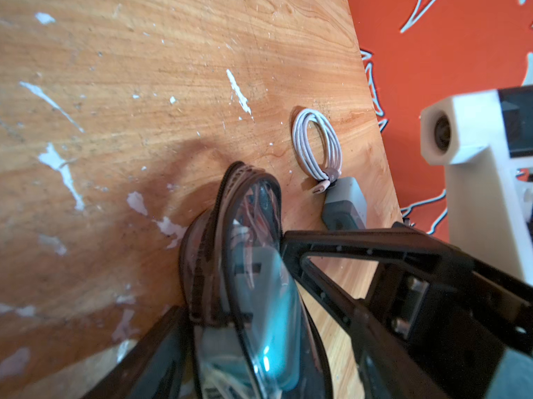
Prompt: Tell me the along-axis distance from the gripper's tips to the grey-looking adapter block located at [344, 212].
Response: 0.104 meters from the fingertips.

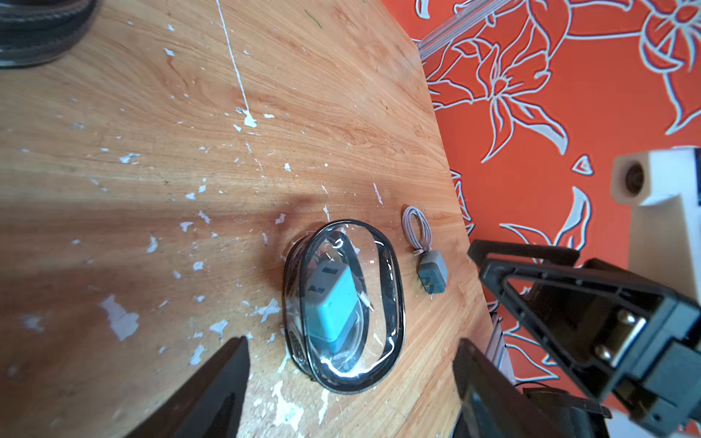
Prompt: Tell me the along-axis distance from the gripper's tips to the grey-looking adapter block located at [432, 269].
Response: 0.204 meters from the fingertips.

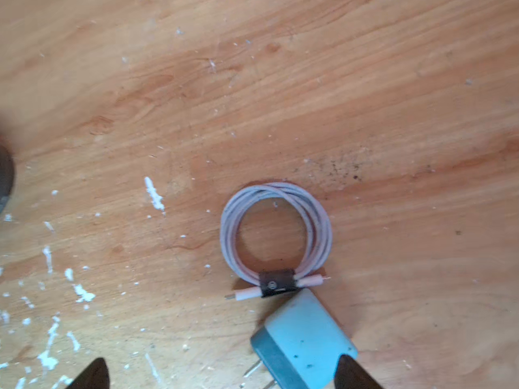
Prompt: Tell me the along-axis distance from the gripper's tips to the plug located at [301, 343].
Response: 0.041 meters from the fingertips.

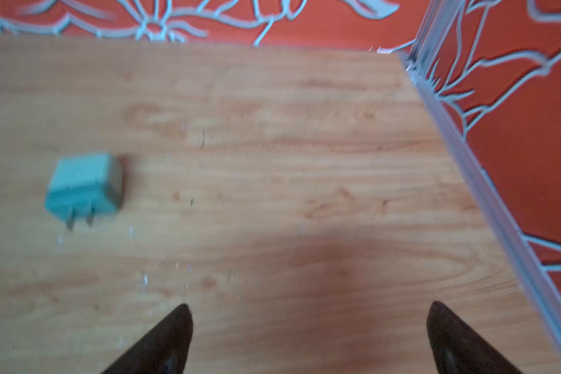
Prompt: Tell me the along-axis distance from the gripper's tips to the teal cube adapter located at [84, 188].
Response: 0.104 meters from the fingertips.

